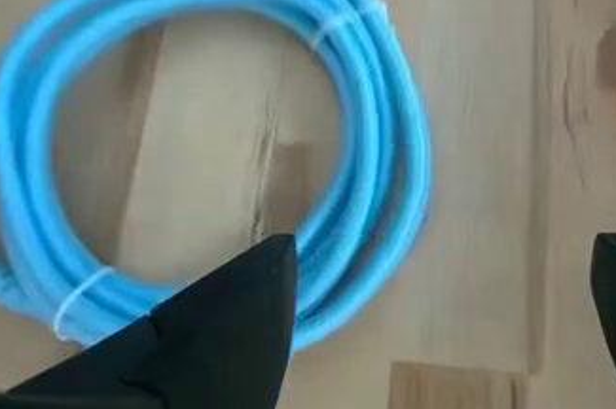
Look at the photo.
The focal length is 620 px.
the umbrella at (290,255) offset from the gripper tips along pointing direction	Not in frame.
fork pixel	Not in frame.
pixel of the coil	(402,171)
